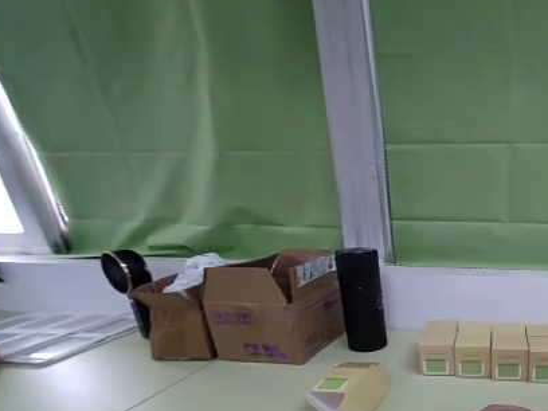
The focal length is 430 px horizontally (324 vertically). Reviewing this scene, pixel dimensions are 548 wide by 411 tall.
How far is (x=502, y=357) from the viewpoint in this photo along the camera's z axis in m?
0.493

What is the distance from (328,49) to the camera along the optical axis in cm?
81.2

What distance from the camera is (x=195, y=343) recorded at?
76.5 centimetres

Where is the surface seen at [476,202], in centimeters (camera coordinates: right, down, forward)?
(34.9, -2.4, 76.4)

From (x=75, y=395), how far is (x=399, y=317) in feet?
1.567

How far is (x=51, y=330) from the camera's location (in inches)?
40.93

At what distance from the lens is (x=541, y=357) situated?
0.468 metres

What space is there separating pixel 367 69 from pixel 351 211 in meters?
0.314

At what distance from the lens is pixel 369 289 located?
26.71 inches

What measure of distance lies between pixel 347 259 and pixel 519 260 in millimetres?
325

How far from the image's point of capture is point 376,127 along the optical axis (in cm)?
81.2

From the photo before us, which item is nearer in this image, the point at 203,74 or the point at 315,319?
the point at 315,319

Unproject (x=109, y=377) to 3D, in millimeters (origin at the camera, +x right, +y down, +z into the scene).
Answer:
(-239, 347, 772)

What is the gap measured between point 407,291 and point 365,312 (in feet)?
0.313

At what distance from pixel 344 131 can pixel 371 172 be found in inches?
3.89

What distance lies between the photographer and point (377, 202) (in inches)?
32.28

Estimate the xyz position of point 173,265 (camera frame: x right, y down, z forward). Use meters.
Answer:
(-0.200, 0.173, 1.083)

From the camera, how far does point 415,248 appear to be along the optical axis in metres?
0.838

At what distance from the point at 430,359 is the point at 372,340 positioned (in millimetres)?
153
